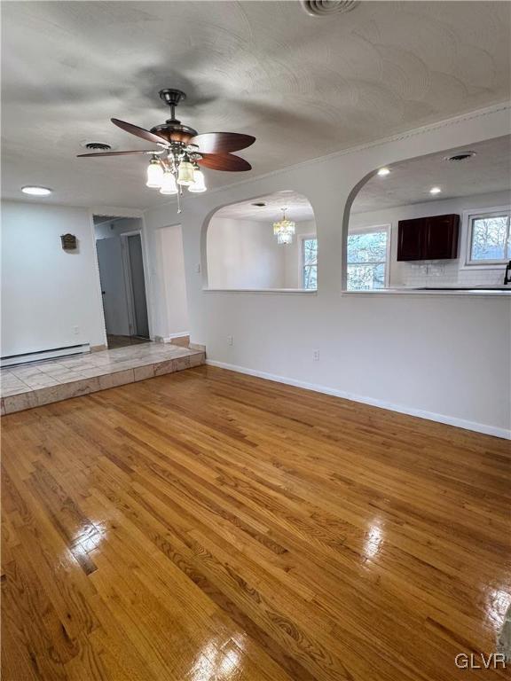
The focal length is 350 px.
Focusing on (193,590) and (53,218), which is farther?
(53,218)

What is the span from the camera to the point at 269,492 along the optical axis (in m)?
2.18

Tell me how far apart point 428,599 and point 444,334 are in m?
2.07

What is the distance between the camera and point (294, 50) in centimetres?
173

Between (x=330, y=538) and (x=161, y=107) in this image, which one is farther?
(x=161, y=107)

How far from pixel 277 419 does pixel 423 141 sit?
2623 millimetres

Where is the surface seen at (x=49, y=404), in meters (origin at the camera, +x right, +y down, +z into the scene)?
(-2.28, 0.71, 3.84)

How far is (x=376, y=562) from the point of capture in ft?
5.37

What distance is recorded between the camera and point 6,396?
11.7ft

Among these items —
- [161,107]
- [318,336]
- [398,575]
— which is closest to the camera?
[398,575]

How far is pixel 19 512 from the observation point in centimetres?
208

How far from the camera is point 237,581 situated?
1.56 metres

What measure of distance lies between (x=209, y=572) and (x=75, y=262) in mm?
5019

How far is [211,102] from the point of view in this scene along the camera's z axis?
7.27ft

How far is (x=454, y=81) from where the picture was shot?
6.75ft

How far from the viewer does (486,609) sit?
4.59ft

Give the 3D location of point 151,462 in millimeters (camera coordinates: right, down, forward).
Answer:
(-770, 901, 2564)

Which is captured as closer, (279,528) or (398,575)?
(398,575)

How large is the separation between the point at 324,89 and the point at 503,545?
8.82 ft

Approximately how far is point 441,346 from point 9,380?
4691 millimetres

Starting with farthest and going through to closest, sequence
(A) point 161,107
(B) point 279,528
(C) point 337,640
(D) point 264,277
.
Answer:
(D) point 264,277 > (A) point 161,107 > (B) point 279,528 > (C) point 337,640

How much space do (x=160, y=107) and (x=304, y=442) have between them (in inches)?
102

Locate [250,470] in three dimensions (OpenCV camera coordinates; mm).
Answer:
(-34, 909, 2428)
